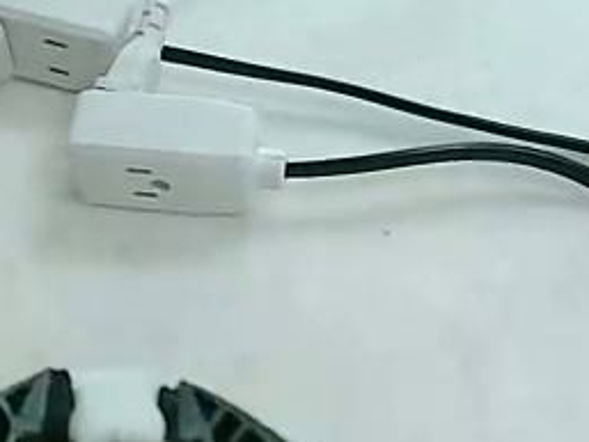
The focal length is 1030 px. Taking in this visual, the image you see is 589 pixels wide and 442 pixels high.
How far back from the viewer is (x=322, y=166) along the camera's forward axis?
0.286 m

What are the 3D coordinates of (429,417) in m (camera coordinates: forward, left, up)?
(0.248, -0.032, -0.047)

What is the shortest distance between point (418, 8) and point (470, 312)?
0.365 ft

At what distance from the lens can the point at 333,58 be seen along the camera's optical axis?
1.051 ft

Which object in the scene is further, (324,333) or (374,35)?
(374,35)

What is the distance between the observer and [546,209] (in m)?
0.284

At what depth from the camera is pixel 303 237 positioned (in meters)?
0.280

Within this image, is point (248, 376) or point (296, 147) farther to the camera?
point (296, 147)

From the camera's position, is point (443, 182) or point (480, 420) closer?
point (480, 420)

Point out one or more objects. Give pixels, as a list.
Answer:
- small white plug (106, 427)

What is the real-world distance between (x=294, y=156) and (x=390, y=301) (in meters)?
0.055

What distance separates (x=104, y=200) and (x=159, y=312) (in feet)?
0.130

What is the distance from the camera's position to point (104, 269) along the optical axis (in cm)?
27.5

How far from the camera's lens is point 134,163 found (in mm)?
273

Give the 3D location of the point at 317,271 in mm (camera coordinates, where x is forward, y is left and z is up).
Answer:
(274, -6, -13)

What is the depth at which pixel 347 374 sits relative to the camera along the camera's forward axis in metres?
0.255

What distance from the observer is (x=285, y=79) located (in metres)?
0.311

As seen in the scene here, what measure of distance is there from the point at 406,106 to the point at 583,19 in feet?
0.214
